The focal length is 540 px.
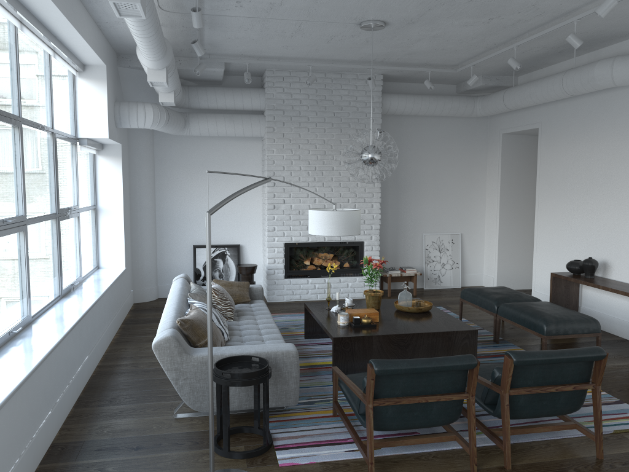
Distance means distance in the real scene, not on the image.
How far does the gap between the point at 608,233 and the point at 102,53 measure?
5868mm

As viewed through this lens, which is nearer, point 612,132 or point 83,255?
point 612,132

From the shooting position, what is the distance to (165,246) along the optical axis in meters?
7.93

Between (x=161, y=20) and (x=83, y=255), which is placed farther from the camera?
(x=83, y=255)

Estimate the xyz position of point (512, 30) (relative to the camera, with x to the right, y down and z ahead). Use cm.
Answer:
(200, -208, 551)

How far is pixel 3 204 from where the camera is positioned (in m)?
23.6

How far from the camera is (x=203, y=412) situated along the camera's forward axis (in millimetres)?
3680

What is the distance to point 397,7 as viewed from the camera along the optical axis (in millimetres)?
4793

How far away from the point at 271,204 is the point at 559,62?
13.7ft

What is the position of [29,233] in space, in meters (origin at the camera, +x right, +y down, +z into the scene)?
(-12.73, -0.12, 24.36)

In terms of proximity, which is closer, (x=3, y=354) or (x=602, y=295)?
(x=3, y=354)

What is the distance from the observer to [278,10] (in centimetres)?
490

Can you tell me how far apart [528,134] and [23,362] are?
757 centimetres

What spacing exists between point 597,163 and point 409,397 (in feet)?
15.0

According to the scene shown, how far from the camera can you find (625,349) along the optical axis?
5.56m

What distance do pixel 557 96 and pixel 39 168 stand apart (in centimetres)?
2259

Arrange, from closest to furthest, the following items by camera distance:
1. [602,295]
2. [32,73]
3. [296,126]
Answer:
1. [602,295]
2. [296,126]
3. [32,73]

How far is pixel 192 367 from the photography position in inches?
143

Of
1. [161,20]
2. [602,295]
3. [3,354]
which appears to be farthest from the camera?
[602,295]

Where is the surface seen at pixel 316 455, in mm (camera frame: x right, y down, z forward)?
(9, 1352, 3355)

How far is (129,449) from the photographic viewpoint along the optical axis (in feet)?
11.3

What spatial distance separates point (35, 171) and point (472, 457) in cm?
2481

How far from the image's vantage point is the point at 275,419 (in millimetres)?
3867
